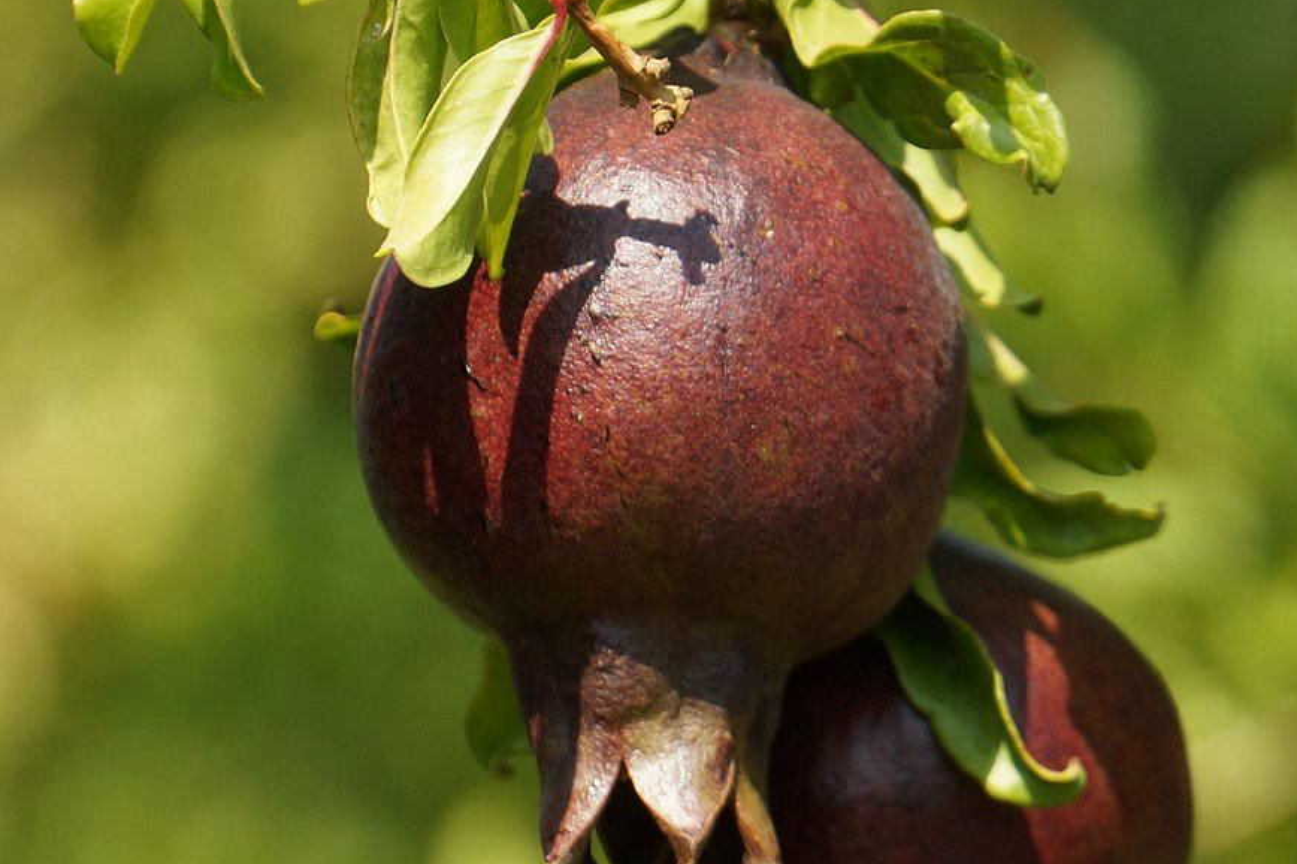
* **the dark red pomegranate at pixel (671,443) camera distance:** 17.0 inches
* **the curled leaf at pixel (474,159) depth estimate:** 16.3 inches
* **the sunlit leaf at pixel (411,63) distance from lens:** 17.0 inches
